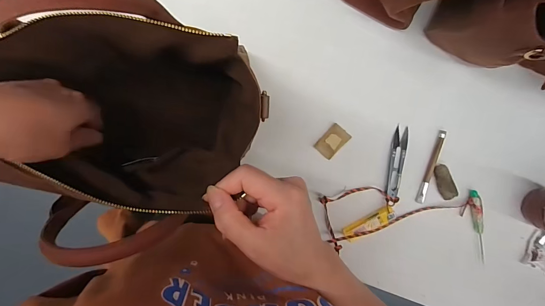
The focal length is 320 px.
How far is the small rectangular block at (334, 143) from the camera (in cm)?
46.1
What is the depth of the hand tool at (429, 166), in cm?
47.1
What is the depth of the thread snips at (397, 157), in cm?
46.6
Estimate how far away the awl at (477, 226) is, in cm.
48.4
